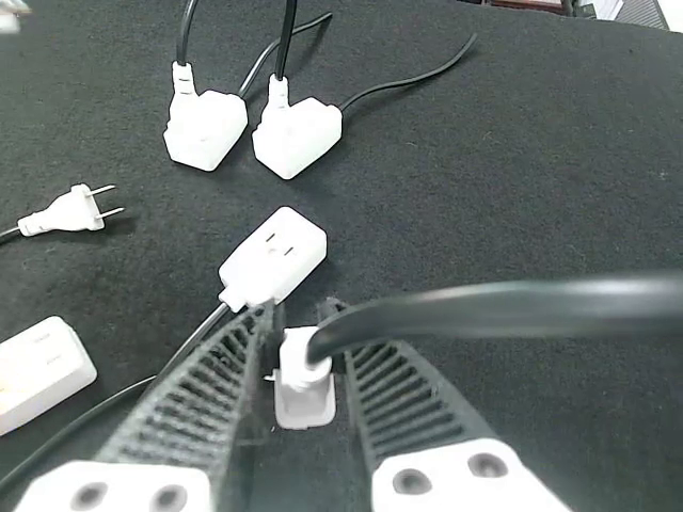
The surface at (196, 345) is how far from the camera, in centimeters?
21.8
The white two-prong plug at (303, 386) is how far from the camera, in centimeters?
11.1
The surface at (40, 32) is how far from the camera, in centimeters?
35.0
The white outlet socket at (275, 254) is how far from the camera, in centimeters?
22.4
The surface at (648, 128) is how far from the camera, in centimeters?
29.8
The surface at (99, 113) is how far from the camera, in centimeters?
30.3
